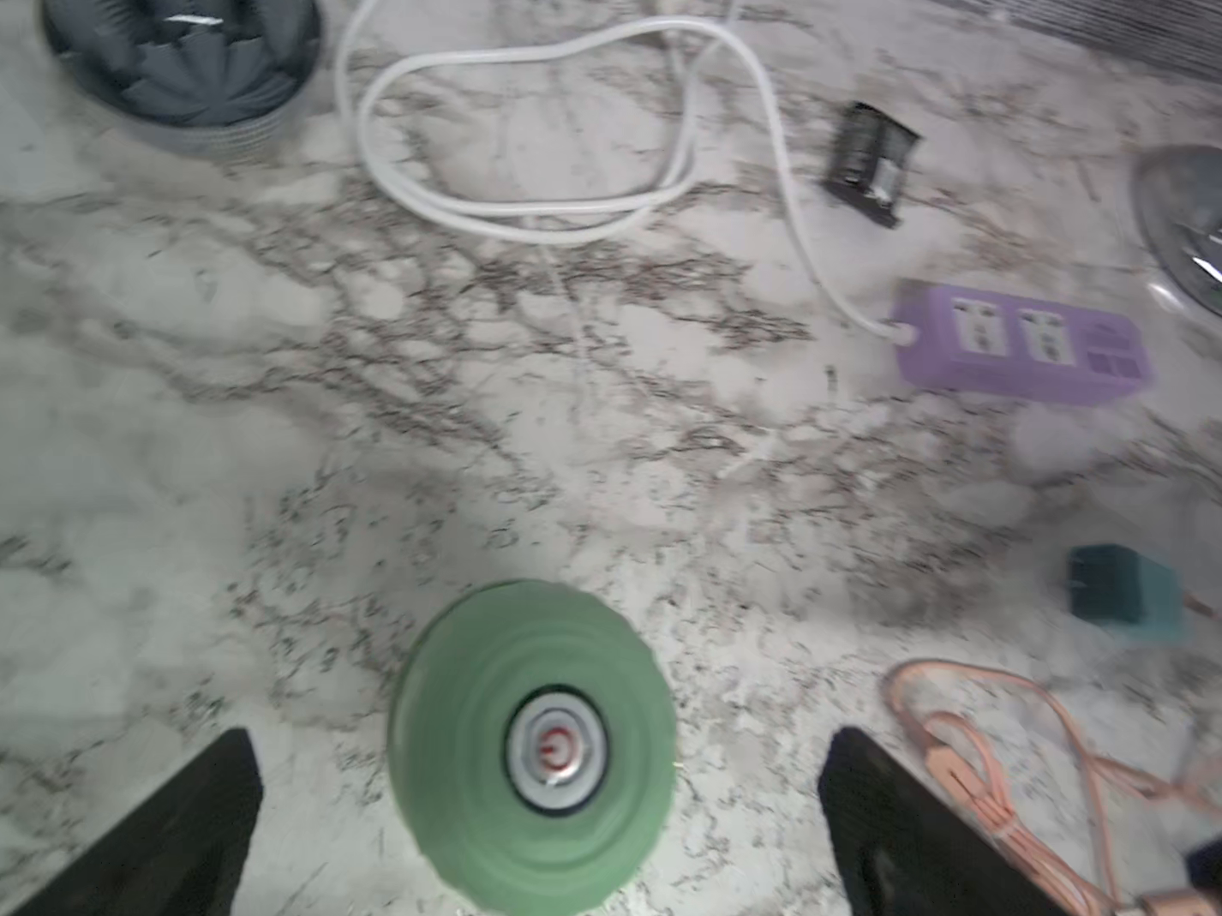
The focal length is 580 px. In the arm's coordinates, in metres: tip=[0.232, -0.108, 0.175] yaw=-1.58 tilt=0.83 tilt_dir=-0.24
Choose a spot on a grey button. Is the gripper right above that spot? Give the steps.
Grey button: at (554, 754)
Going straight down, the gripper lands at: (485, 720)
Error right in the image ≈ 0.017 m
Error up in the image ≈ -0.008 m
Image right, in the arm's axes = (cos(yaw), sin(yaw)) = (cos(-1.58), sin(-1.58)) = (-0.009, -1.000)
Image up, in the arm's axes = (-sin(yaw), cos(yaw)) = (1.000, -0.009)
Move = error right * image right + error up * image up = 0.017 * (-0.009, -1.000) + (-0.008) * (1.000, -0.009) = (-0.008, -0.017) m
Goal = tip + move = (0.232, -0.108) + (-0.008, -0.017) = (0.224, -0.125) m
Distance to move = sqrt((-0.008)^2 + (-0.017)^2) = 0.019 m
Lined up (within 0.02 m)? 0.019 < 0.02, so yes
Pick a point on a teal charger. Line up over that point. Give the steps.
Teal charger: at (1123, 599)
Going straight down, the gripper lands at: (485, 720)
Error right in the image ≈ 0.361 m
Error up in the image ≈ 0.034 m
Image right, in the arm's axes = (cos(yaw), sin(yaw)) = (cos(-1.58), sin(-1.58)) = (-0.009, -1.000)
Image up, in the arm's axes = (-sin(yaw), cos(yaw)) = (1.000, -0.009)
Move = error right * image right + error up * image up = 0.361 * (-0.009, -1.000) + 0.034 * (1.000, -0.009) = (0.031, -0.361) m
Goal = tip + move = (0.232, -0.108) + (0.031, -0.361) = (0.263, -0.469) m
Distance to move = sqrt(0.031^2 + (-0.361)^2) = 0.362 m
Lined up before moving (within 0.02 m)? 0.362 >= 0.02, so no
